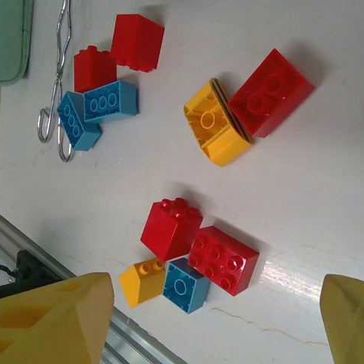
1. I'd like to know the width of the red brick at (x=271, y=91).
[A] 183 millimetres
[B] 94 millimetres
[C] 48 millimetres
C
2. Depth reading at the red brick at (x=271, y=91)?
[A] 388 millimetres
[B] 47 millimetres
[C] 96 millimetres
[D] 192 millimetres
D
